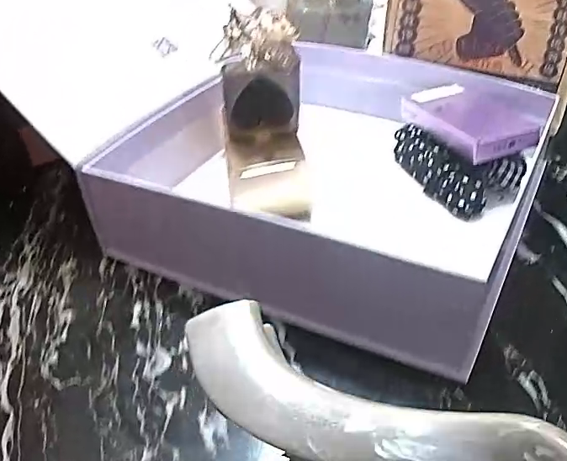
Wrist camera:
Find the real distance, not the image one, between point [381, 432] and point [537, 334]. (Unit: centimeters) 17.8 cm.
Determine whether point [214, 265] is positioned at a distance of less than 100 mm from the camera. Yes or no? No.
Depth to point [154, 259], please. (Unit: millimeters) 282 mm.
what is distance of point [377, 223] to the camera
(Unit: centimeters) 29.8 cm.
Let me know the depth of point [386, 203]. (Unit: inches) 12.3 in.
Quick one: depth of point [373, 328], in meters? 0.220 m.
